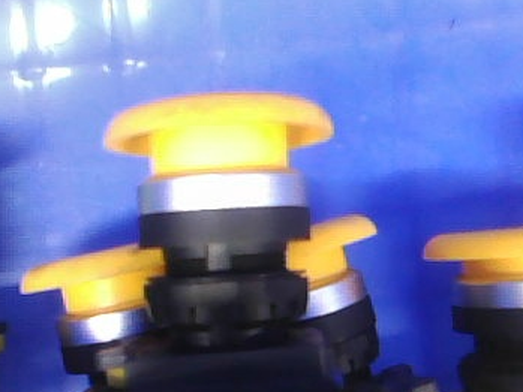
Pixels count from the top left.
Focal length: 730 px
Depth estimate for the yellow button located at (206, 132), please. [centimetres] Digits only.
11.7
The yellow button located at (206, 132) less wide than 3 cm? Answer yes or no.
yes
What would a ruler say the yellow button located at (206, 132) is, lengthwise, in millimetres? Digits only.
39
